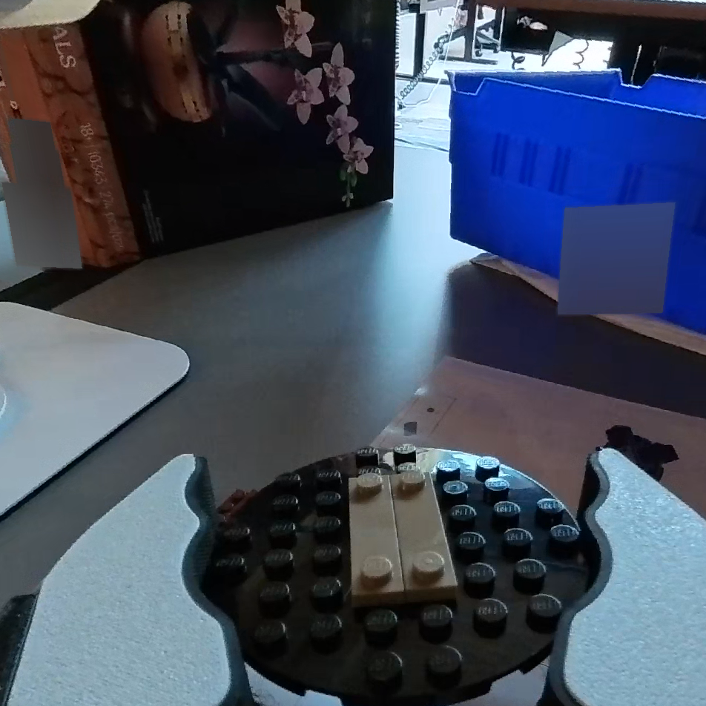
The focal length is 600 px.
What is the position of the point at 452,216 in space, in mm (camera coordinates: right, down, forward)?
(76, -89, 463)

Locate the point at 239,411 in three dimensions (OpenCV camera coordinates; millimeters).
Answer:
(-54, 34, 299)

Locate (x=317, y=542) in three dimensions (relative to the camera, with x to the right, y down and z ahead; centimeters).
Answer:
(-0.6, 3.7, 11.0)

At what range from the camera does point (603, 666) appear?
0.065m

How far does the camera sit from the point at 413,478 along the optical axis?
0.385 feet

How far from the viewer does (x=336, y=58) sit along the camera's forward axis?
20.04 inches

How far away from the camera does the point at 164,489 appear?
111mm

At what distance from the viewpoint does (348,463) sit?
130 mm

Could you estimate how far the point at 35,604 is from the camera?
0.083m

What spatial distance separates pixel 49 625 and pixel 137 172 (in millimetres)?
410

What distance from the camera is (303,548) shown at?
109mm

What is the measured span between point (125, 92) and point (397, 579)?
0.410 m

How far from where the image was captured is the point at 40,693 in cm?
6.8

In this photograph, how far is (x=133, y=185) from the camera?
0.451 metres
